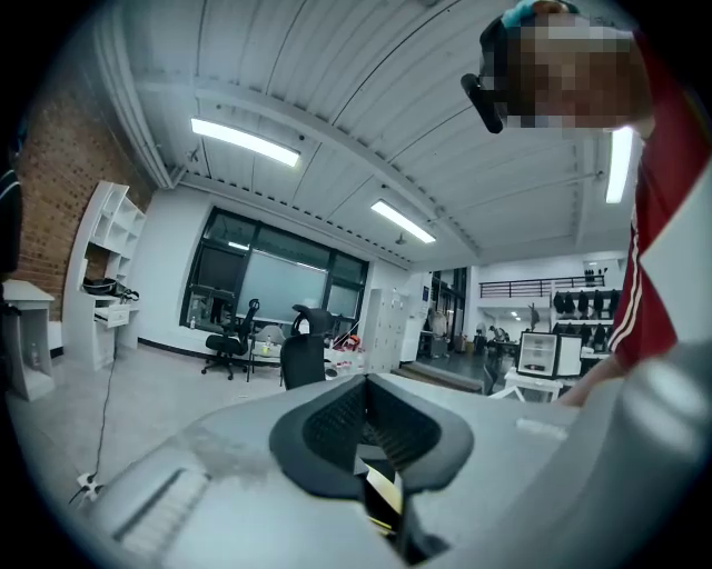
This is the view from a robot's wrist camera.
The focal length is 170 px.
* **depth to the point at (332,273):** 369cm
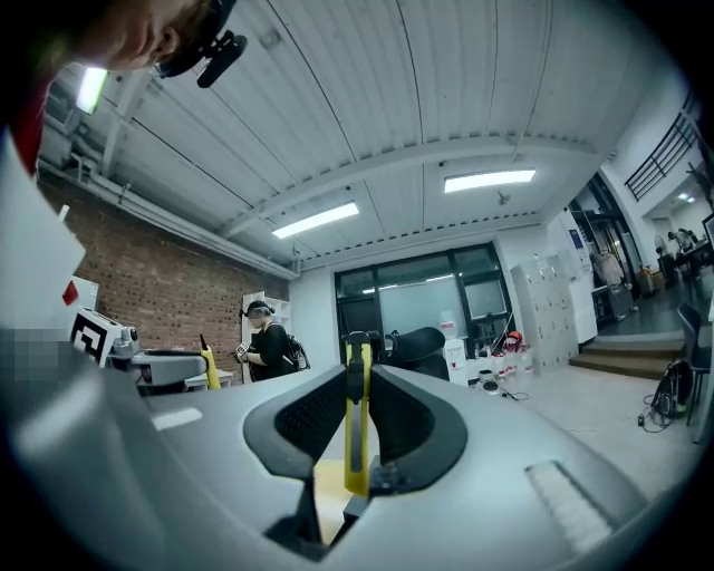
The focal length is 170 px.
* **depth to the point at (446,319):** 242cm
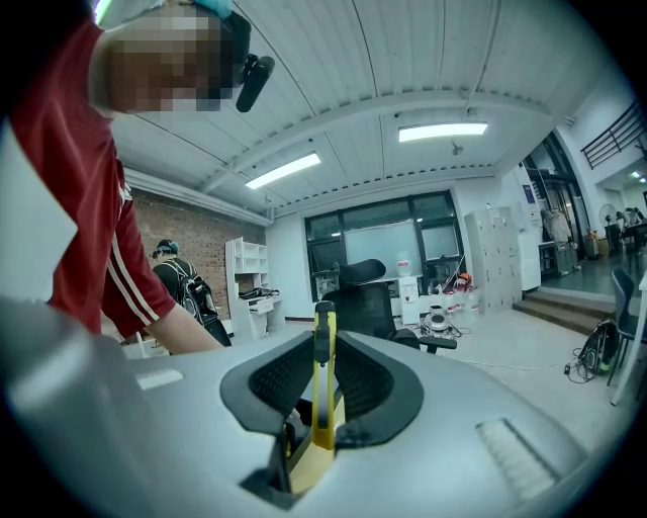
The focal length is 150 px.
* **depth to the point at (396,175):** 274cm
